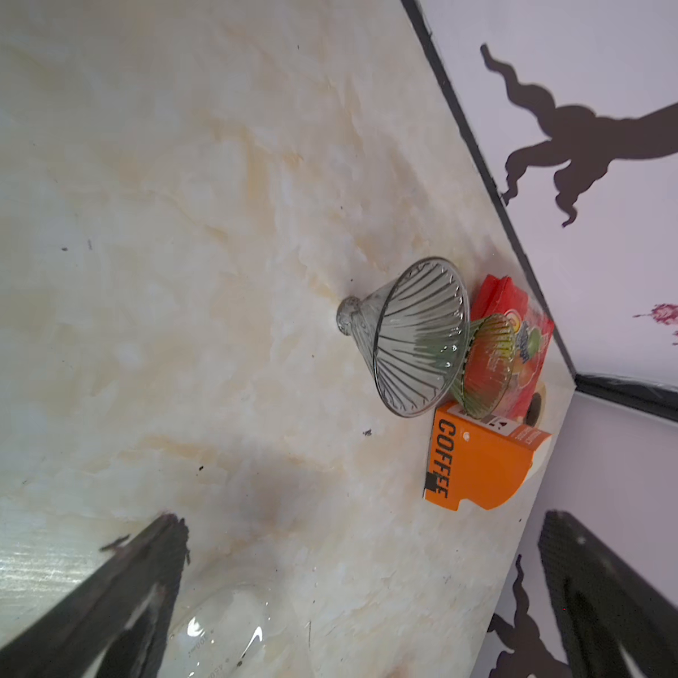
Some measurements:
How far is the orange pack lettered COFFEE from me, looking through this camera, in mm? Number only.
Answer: 411
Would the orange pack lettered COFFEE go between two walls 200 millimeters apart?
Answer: Yes.
